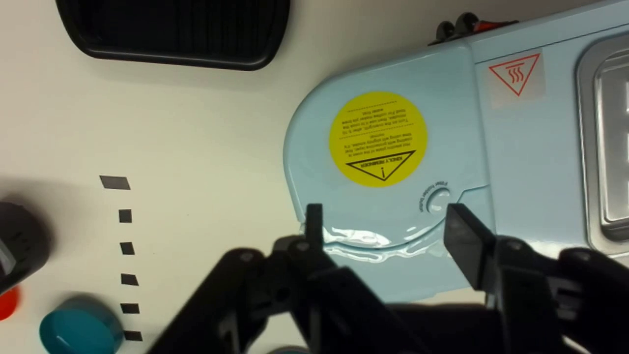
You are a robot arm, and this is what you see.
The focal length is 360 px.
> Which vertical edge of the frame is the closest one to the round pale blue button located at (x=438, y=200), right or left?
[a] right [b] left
[a] right
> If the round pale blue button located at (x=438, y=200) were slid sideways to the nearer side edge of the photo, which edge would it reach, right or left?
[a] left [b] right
[b] right
